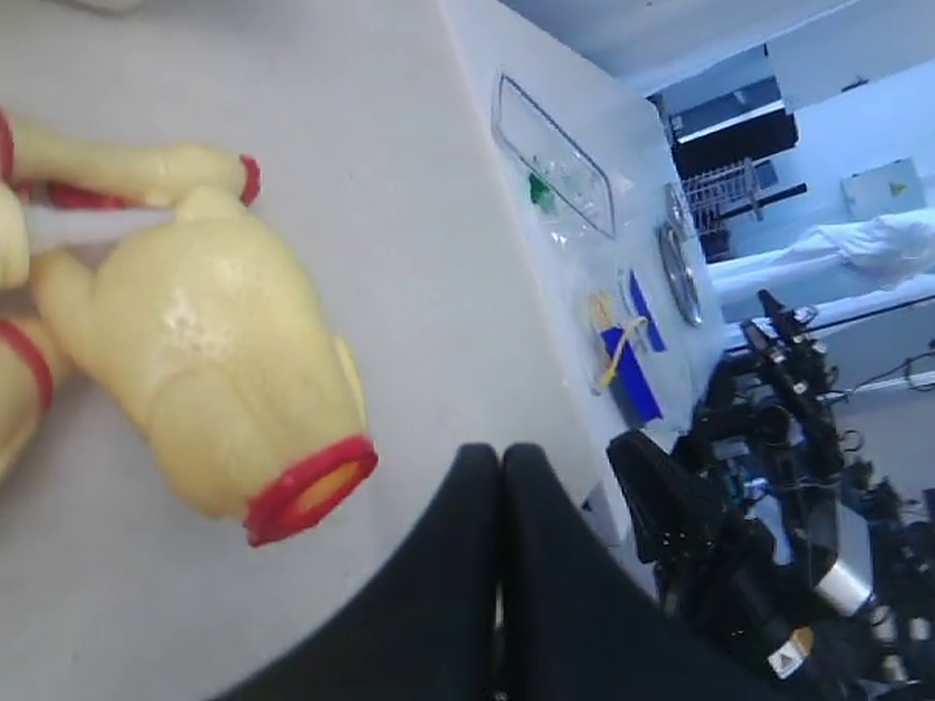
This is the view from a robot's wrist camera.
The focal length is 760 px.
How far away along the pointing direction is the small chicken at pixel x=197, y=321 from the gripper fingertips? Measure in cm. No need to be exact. 14 centimetres
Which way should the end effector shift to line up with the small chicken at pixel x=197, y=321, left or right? left
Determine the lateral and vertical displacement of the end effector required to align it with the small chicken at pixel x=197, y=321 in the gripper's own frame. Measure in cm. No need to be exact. left 10 centimetres, then down 3 centimetres
